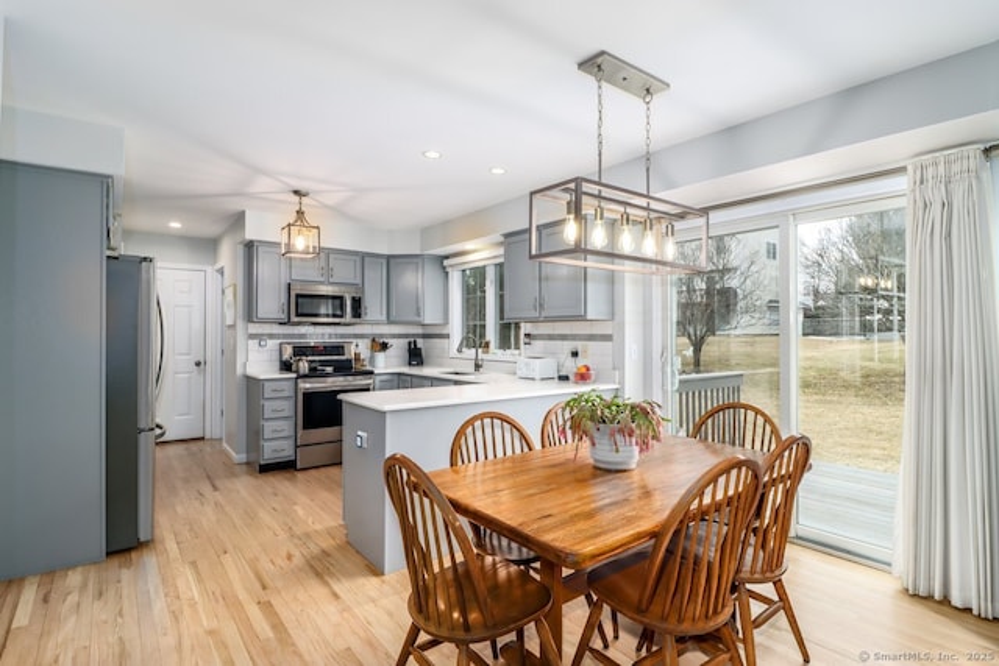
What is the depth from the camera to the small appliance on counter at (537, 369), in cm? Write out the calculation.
Opposite edges: (516, 368), (558, 369)
Actual span parallel to the image plane ≈ 34.7 cm
Span in the image = √((558 - 516)² + (369 - 368)²) = 42 px
Focal length ≈ 520 px
Depth = focal length × actual span / span in the image = 520 × 34.7 / 42 = 429.6 cm
